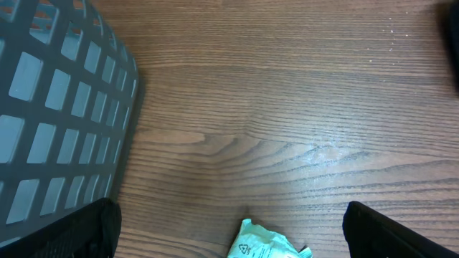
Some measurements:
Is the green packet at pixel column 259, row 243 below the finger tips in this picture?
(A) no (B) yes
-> B
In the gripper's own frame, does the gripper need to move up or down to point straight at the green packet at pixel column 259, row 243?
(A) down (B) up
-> A
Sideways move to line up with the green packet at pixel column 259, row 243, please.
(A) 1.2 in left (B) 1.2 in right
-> B
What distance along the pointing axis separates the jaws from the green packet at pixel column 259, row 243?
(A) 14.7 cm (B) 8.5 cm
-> B
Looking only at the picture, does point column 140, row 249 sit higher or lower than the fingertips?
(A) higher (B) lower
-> B
